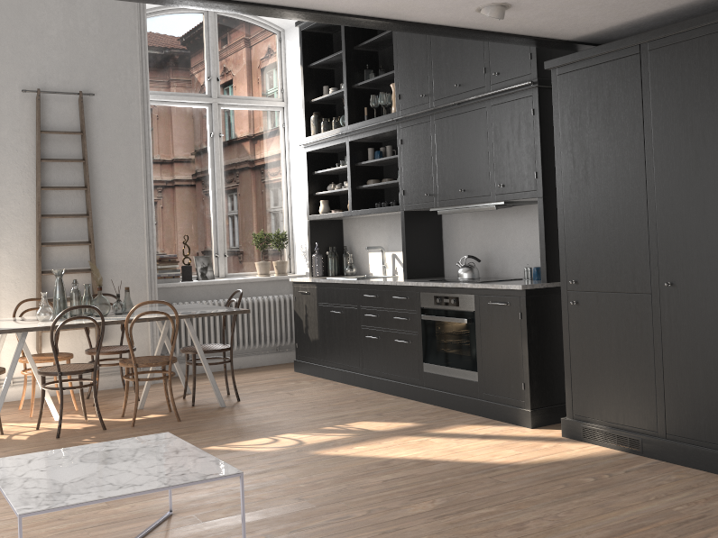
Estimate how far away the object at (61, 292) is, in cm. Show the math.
Endpoints: (57, 269), (61, 312)
Real span ≈ 34.4 cm
Span in pixels = √((61 - 57)² + (312 - 269)²) = 43 px
Focal length ≈ 800 px
Distance from the camera = focal length × real span / span in pixels = 800 × 34.4 / 43 = 640.0 cm
